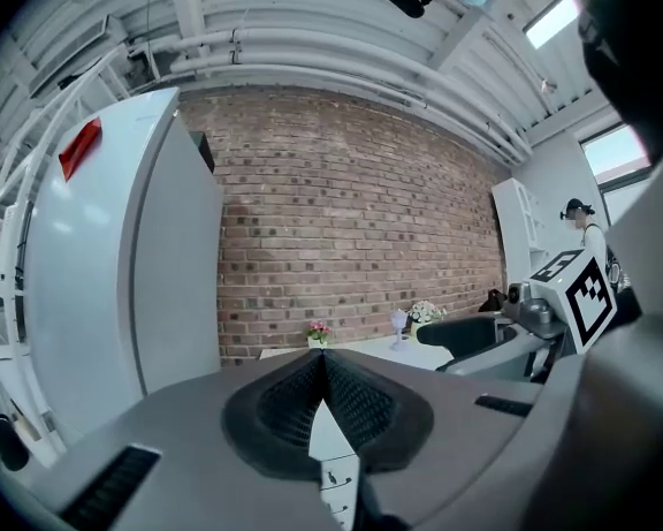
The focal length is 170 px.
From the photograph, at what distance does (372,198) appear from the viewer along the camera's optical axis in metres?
1.013

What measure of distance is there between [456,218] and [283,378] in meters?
1.597

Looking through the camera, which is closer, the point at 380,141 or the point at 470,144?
the point at 380,141

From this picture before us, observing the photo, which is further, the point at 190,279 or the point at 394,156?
the point at 394,156

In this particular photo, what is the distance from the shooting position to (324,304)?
879 mm

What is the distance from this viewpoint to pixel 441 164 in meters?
1.252

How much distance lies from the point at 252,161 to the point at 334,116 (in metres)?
0.687

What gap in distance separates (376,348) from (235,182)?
3.710 ft

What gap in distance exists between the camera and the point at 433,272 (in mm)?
1087

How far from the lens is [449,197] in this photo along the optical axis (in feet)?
4.006

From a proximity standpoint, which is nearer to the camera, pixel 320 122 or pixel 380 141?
pixel 320 122

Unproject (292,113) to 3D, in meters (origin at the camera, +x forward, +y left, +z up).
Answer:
(0.943, 0.253, 1.032)

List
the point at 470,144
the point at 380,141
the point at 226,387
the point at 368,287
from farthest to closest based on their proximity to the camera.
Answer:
the point at 470,144 > the point at 380,141 > the point at 368,287 > the point at 226,387

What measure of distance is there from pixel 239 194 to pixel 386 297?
987mm

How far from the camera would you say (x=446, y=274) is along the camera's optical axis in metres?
1.119

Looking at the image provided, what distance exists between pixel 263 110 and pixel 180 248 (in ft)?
3.673

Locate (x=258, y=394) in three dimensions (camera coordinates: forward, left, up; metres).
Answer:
(0.052, 0.026, -0.047)

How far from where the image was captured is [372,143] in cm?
107.0

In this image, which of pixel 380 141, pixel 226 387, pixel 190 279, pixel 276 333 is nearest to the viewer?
pixel 226 387

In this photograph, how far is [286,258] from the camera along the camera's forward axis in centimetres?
85.1

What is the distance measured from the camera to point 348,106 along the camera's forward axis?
3.497ft

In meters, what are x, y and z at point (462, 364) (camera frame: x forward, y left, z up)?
(0.097, -0.092, -0.069)

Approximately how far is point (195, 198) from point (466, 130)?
95.61 inches
